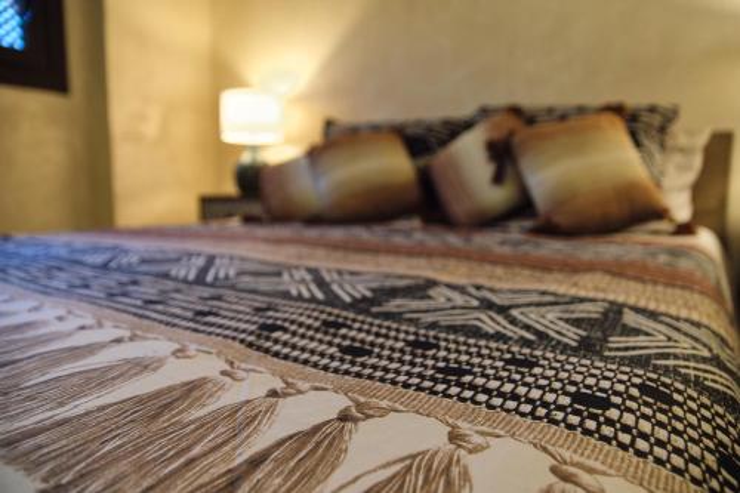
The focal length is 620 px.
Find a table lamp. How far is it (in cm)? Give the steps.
Location: (250, 131)
Edges: (250, 89), (250, 196)
Size in pixels = 196 - 89 = 107 px
Physical size: about 48.6 cm
Distance from the camera = focal length * physical size / size in pixels = 620 * 48.6 / 107 = 281.6 cm
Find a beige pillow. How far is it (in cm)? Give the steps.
Location: (586, 175)
Edges: (514, 139), (665, 215)
Size in pixels = sqrt((665 - 514)^2 + (215 - 139)^2) = 169 px
Physical size: about 47.3 cm
Distance from the camera = focal length * physical size / size in pixels = 620 * 47.3 / 169 = 173.5 cm
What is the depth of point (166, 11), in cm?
311.7
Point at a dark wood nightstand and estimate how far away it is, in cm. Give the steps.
Location: (230, 208)
Edges: (200, 206), (261, 209)
Size in pixels = sqrt((261 - 200)^2 + (209 - 206)^2) = 61 px
Physical size: about 26.6 cm
Distance from the camera = focal length * physical size / size in pixels = 620 * 26.6 / 61 = 270.4 cm
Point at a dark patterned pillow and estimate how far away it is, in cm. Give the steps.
Location: (635, 120)
Edges: (478, 108), (666, 135)
Size in pixels = sqrt((666 - 478)^2 + (135 - 108)^2) = 190 px
Physical size: about 59.0 cm
Distance from the camera = focal length * physical size / size in pixels = 620 * 59.0 / 190 = 192.5 cm
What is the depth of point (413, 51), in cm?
269.0
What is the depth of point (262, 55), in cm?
318.3
